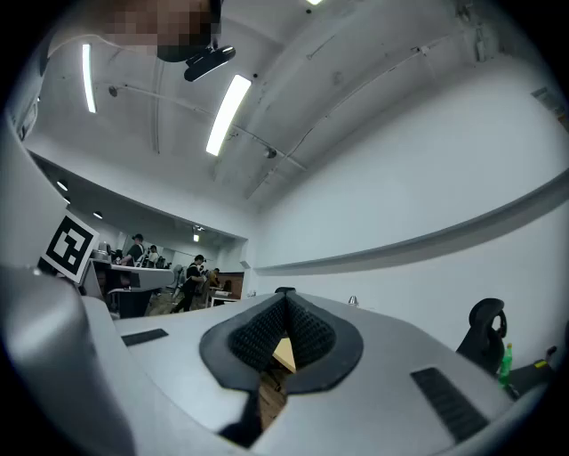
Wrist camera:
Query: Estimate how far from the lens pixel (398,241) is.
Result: I'd say 0.852 metres.
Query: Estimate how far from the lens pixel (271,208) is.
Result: I'd say 3.034 metres.
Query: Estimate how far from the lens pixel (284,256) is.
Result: I'd say 2.033 metres.
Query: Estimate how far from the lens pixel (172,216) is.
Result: I'd say 2.406 metres.
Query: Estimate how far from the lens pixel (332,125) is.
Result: I'd say 1.567 metres.
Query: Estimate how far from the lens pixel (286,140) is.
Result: I'd say 2.091 metres.
